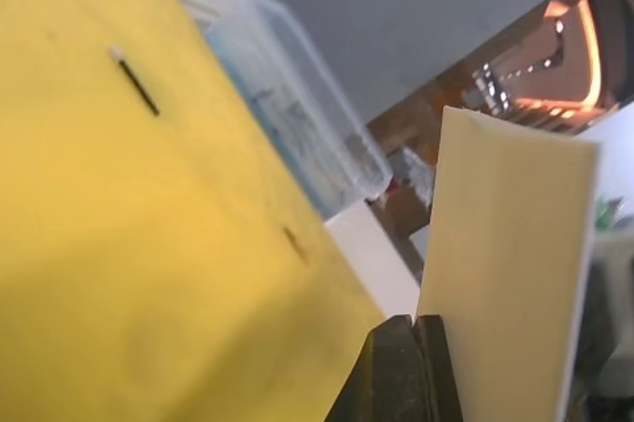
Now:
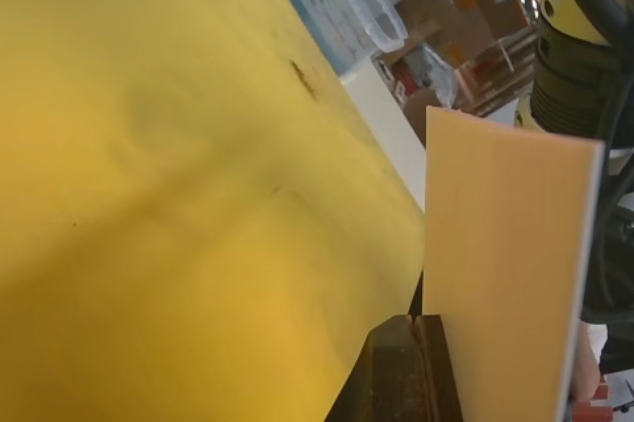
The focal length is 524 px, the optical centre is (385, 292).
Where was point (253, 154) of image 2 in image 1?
[251, 350]
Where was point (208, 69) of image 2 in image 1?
[209, 269]
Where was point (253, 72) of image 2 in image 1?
[249, 256]
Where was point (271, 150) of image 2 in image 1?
[267, 338]
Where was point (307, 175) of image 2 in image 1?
[300, 353]
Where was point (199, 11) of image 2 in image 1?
[200, 208]
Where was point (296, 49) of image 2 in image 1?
[287, 210]
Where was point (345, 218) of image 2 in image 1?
[337, 388]
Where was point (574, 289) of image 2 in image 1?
on the gripper
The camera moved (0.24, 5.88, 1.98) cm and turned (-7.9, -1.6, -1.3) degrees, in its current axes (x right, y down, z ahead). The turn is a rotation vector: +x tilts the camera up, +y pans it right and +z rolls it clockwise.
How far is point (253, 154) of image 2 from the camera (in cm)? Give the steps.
In image 1: (251, 350)
Lens distortion: small
With the camera's turn undone = (251, 350) rotated by (7.9, 1.6, 1.3) degrees = (267, 275)
Parallax in y = 275 − 154 = 121 px
Pixels from centre = 275 − 292 = -17 px
Depth = (focal length × move down − pixels from centre × move ahead) / parallax = (524 × 5.88 − (-17) × 1.98) / 121 = (3081.12 − (-33.66)) / 121 = 3114.78 / 121 = 25.7 cm
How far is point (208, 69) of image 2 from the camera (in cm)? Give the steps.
In image 1: (209, 269)
Lens distortion: small
With the camera's turn undone = (209, 269) rotated by (7.9, 1.6, 1.3) degrees = (224, 192)
Parallax in y = 192 − 69 = 123 px
Pixels from centre = 192 − 292 = -100 px
Depth = (focal length × move down − pixels from centre × move ahead) / parallax = (524 × 5.88 − (-100) × 1.98) / 123 = (3081.12 − (-198)) / 123 = 3279.12 / 123 = 26.7 cm
